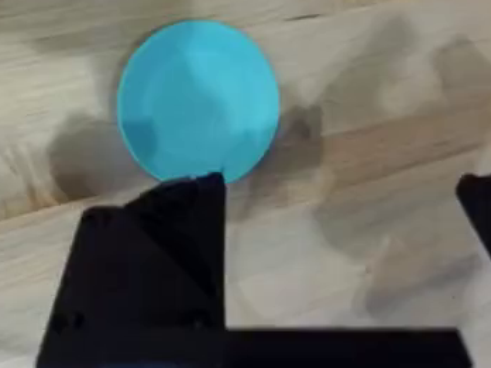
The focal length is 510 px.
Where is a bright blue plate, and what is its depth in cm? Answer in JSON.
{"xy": [199, 102], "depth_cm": 35.3}
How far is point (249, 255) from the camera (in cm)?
38.4
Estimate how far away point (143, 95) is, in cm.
33.9
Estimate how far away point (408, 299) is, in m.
0.440
